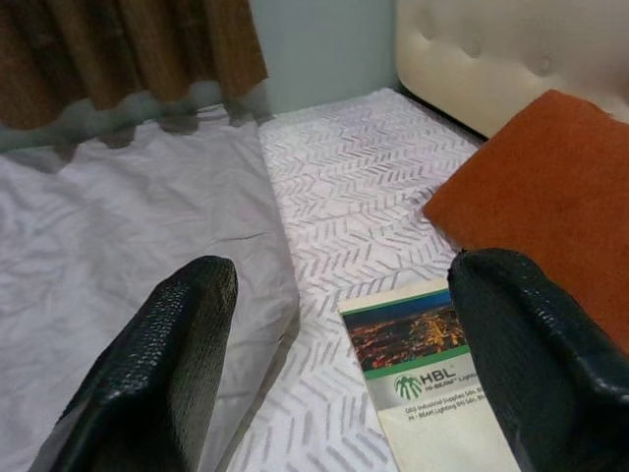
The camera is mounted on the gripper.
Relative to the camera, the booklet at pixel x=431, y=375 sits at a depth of 39.5 cm.
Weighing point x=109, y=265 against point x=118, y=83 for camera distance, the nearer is point x=109, y=265.
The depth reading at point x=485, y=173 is 50.7 cm.
